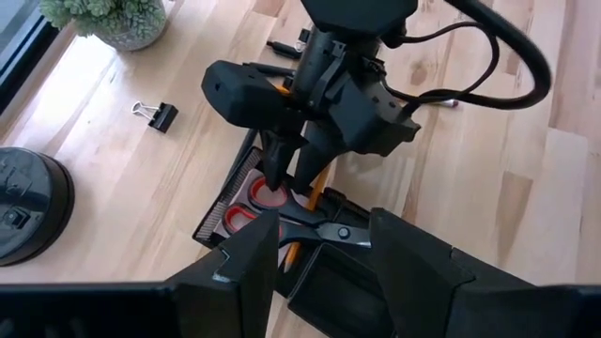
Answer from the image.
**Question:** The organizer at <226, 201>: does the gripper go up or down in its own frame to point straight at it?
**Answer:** down

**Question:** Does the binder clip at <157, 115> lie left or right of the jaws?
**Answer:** left

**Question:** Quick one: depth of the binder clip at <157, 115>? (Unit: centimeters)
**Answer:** 35.4 cm

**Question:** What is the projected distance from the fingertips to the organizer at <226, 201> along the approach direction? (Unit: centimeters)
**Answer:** 16.4 cm

